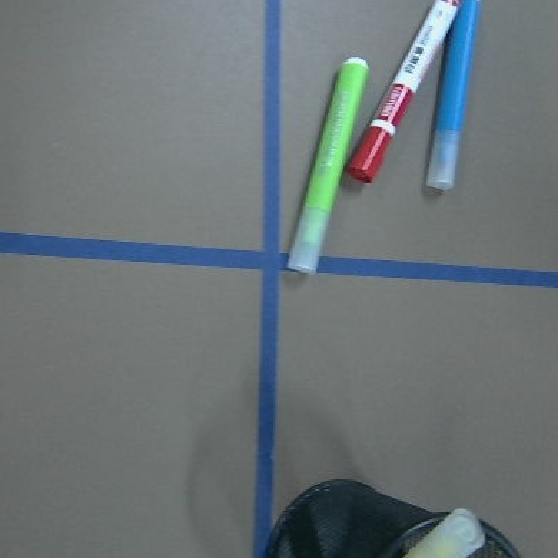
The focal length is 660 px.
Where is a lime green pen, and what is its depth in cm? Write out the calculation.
Location: (352, 76)
Edges: (300, 272), (357, 58)
Size in the image = √((357 − 300)² + (272 − 58)²) = 221 px
Real size ≈ 13.4 cm
Distance = focal length × real size ÷ size in the image = 660 × 13.4 ÷ 221 = 40.0 cm
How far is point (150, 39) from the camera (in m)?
0.365
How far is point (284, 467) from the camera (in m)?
0.353
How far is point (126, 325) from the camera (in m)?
0.337
